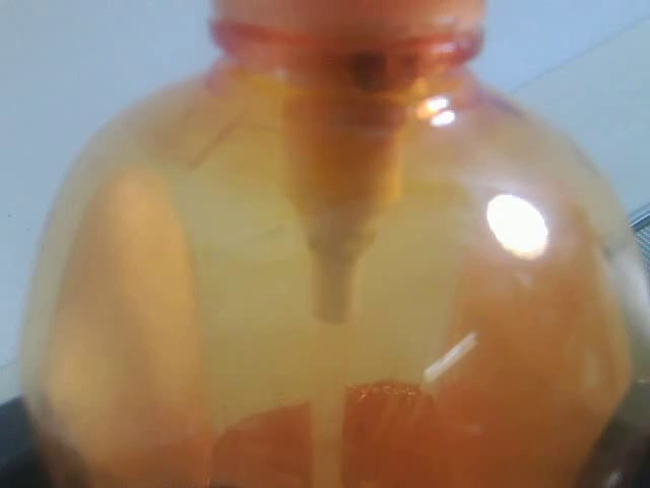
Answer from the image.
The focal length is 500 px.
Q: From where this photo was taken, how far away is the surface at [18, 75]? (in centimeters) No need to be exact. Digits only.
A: 32
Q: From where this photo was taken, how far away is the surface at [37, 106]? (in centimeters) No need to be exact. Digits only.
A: 34
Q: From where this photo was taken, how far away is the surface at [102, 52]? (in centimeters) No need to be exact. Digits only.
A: 33
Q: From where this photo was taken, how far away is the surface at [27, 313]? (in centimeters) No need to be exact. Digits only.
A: 42
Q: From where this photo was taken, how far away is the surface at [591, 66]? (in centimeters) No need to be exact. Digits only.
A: 43
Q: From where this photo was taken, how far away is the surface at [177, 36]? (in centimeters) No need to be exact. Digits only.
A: 34
